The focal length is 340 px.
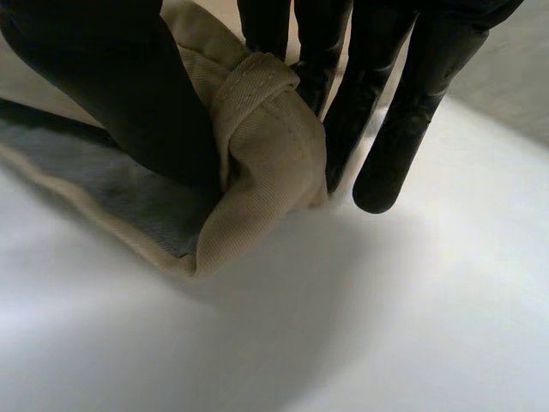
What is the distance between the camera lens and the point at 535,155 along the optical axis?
519 millimetres

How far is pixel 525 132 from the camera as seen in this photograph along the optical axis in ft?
1.943

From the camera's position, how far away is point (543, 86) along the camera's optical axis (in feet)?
1.861

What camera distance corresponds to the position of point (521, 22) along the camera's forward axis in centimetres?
58.1

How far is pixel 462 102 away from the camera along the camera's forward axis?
0.662m

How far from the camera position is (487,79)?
2.066 feet

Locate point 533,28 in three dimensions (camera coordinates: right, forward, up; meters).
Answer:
(0.445, 0.570, 0.297)

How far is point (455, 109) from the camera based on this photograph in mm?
610

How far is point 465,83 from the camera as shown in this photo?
0.661 metres

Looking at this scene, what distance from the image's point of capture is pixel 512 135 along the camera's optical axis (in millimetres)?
575

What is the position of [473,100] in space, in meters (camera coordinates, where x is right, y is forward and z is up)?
(0.394, 0.652, 0.199)
